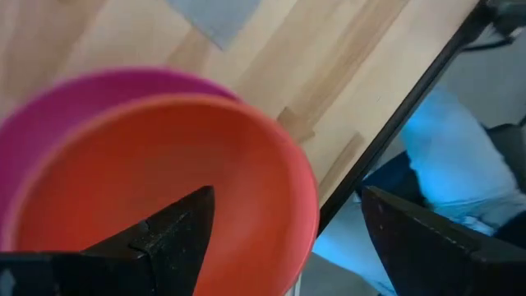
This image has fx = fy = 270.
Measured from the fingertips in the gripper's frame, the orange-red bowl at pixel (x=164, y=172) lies 8.2 cm to the left, 2.4 cm down and 7.6 cm forward.
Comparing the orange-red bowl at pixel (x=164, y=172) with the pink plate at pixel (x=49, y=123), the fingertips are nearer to the orange-red bowl.
